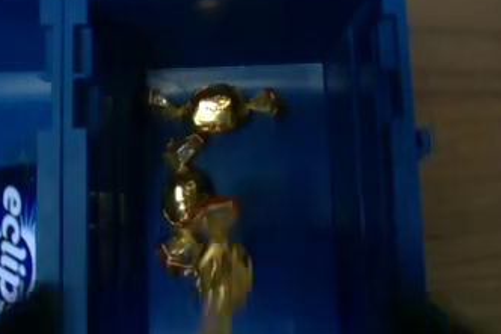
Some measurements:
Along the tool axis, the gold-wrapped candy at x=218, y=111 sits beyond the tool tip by 11.4 cm.
